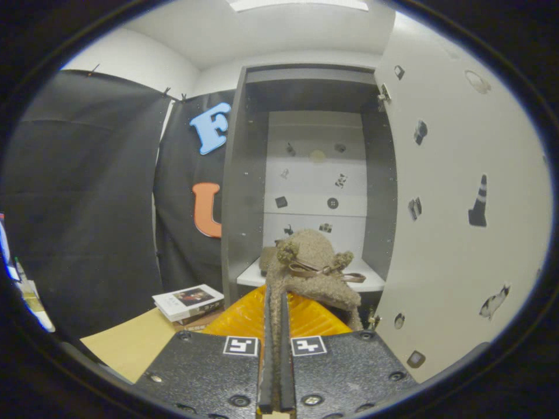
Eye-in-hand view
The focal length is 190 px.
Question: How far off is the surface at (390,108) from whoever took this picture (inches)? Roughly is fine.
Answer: roughly 12 inches

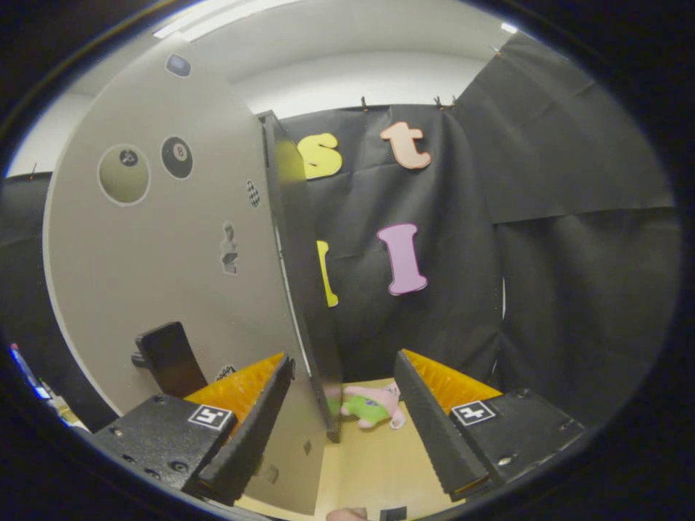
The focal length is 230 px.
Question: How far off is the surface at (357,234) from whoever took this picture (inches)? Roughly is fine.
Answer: roughly 32 inches

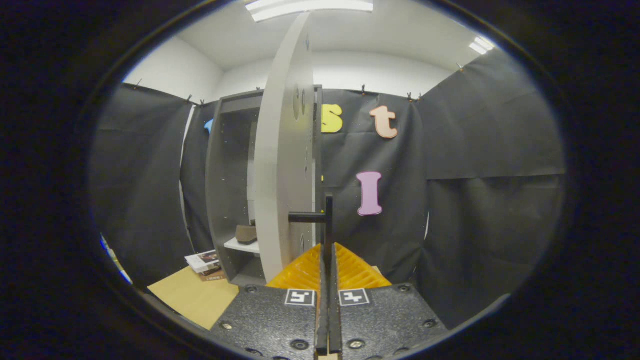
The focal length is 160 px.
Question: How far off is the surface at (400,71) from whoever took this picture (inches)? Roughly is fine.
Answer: roughly 39 inches

